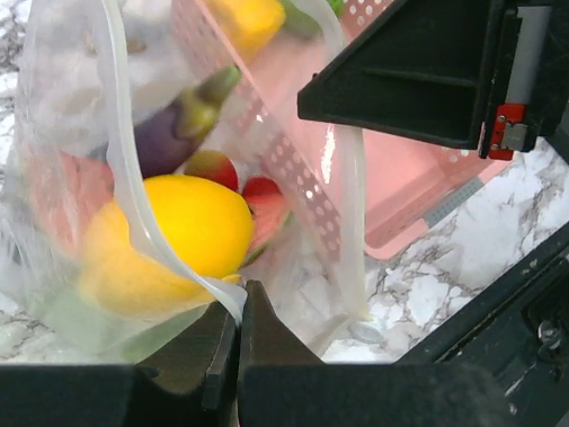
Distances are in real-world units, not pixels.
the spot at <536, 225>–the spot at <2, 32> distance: 23.0 in
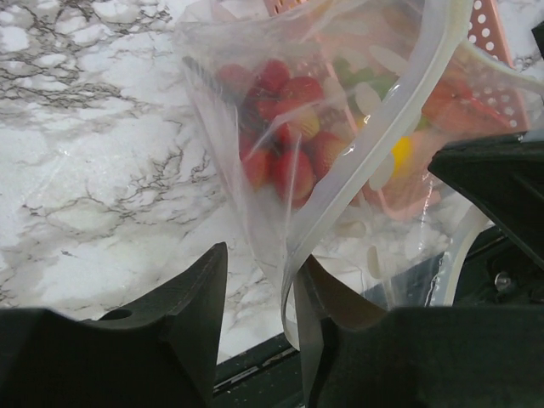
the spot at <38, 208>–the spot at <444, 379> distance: 13.9 in
